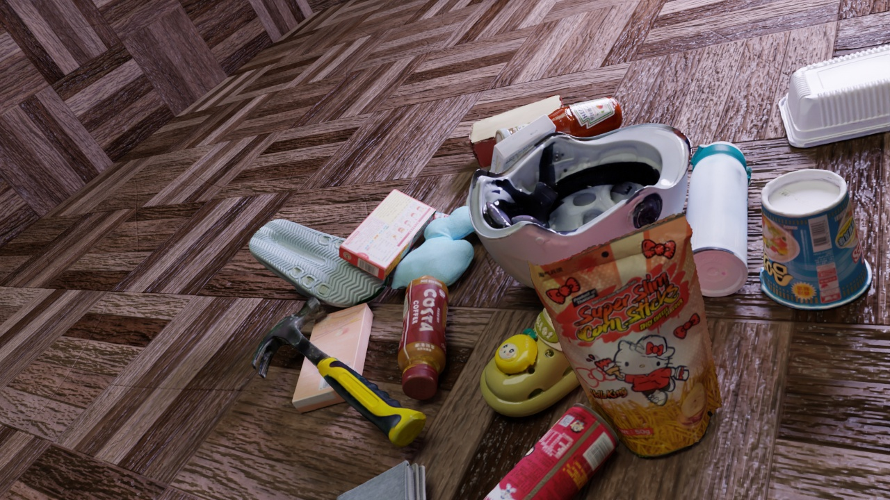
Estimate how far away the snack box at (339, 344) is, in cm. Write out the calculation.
Edges: (366, 303), (299, 412)
Real size across the line of sight ≈ 17.0 cm
Size in pixels = √((366 - 299)² + (412 - 303)²) = 128 px
Focal length ≈ 640 px
Depth = focal length · real size / size in pixels = 640 · 17.0 / 128 = 85.0 cm
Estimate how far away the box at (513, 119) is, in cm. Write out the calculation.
Edges: (478, 162), (559, 95)
Real size across the line of sight ≈ 18.2 cm
Size in pixels = √((559 - 478)² + (162 - 95)²) = 105 px
Depth = focal length · real size / size in pixels = 640 · 18.2 / 105 = 110.9 cm
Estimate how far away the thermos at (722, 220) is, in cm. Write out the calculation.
Edges: (720, 141), (715, 297)
Real size across the line of sight ≈ 17.9 cm
Size in pixels = √((720 - 715)² + (297 - 141)²) = 156 px
Depth = focal length · real size / size in pixels = 640 · 17.9 / 156 = 73.4 cm
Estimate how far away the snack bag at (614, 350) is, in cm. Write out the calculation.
Edges: (605, 242), (679, 450)
Real size across the line of sight ≈ 18.6 cm
Size in pixels = √((679 - 605)² + (450 - 242)²) = 221 px
Depth = focal length · real size / size in pixels = 640 · 18.6 / 221 = 53.9 cm
